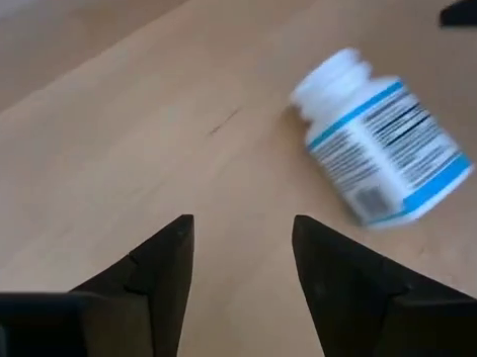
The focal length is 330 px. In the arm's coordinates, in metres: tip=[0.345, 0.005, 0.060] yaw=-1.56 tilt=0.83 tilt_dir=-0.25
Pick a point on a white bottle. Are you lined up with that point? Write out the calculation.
White bottle: at (380, 152)
Spot straight below the gripper: (204, 263)
Offset right in the picture ≈ 0.065 m
Offset up in the picture ≈ 0.042 m
Picture right, in the arm's axes = (cos(yaw), sin(yaw)) = (cos(-1.56), sin(-1.56)) = (0.011, -1.000)
Picture up, in the arm's axes = (-sin(yaw), cos(yaw)) = (1.000, 0.011)
Move = offset right × picture right + offset up × picture up = 0.065 × (0.011, -1.000) + 0.042 × (1.000, 0.011) = (0.043, -0.065) m
Goal = tip + move = (0.345, 0.005) + (0.043, -0.065) = (0.388, -0.060) m
Length of the move = √(0.043² + (-0.065)²) = 0.078 m
Lined up (within 0.02 m)? 0.078 ≥ 0.02, so no
